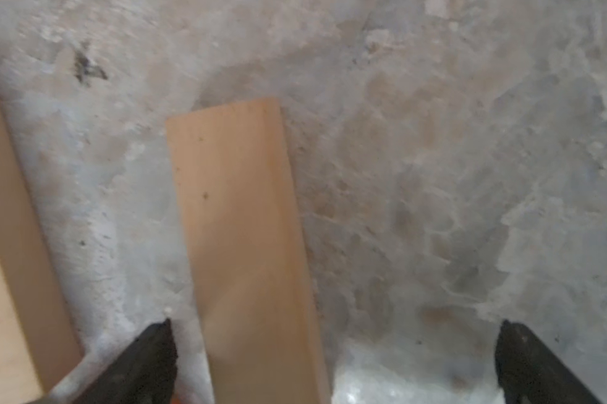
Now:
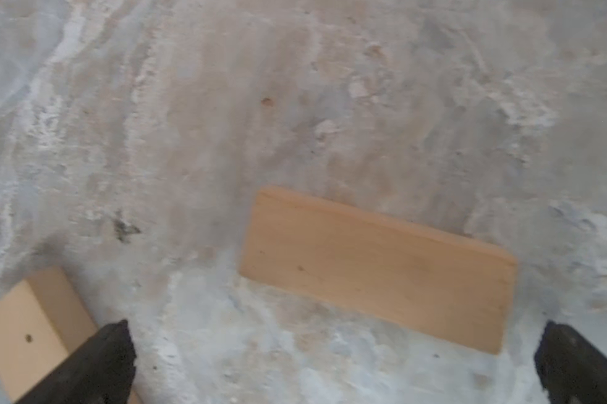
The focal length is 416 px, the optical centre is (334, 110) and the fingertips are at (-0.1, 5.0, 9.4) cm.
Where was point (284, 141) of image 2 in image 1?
[323, 35]
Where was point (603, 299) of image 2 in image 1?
out of view
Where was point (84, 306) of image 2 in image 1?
[12, 142]
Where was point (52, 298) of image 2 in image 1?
out of view
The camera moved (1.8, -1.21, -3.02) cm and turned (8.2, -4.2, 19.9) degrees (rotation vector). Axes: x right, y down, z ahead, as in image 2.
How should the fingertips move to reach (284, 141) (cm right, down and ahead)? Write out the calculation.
In image 1: (323, 35)
Lens distortion: small
Without the rotation = (323, 35) rotated by (-8.2, 4.2, -19.9) degrees = (339, 97)
Parallax in x = 339 − 284 = 55 px
Pixels from centre = 339 − 334 = 5 px
Depth = (focal length × move right − pixels from centre × move ahead) / parallax = (416 × 1.8 − 5 × (-3.02)) / 55 = (748.8 − (-15.1)) / 55 = 763.9 / 55 = 13.9 cm
Right of the camera = (x − centre x) × depth / focal length = (284 − 334) × 13.9 / 416 = -1.7 cm
Down from the camera = (y − centre y) × depth / focal length = (141 − 110) × 13.9 / 416 = 1.0 cm
Offset = (right, down, depth) − fingertips = (-1.7, 1.0, 13.9) − (-0.1, 5.0, 9.4) = (-1.6, -4.0, 4.5) cm
Is that point where the fingertips would close? no
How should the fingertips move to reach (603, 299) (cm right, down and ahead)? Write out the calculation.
In image 1: out of view, so can't triangulate
Depth by eye ≈ 11.9 cm
Right of the camera ≈ 7.7 cm
Down from the camera ≈ 5.1 cm
Offset = (right, down, depth) − fingertips = (7.7, 5.1, 11.9) − (-0.1, 5.0, 9.4) = (7.8, 0.1, 2.5) cm
Is that point where the fingertips would close? no
